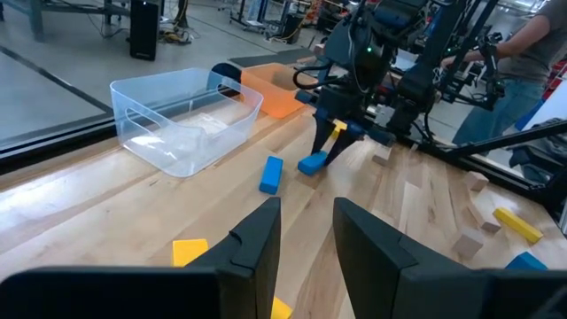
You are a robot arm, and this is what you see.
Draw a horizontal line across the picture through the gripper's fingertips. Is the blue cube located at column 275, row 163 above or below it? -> above
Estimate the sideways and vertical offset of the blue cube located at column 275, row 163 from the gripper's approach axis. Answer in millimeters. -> left by 27, down by 98
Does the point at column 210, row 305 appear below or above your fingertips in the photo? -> below
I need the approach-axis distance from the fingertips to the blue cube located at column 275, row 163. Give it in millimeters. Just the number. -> 319
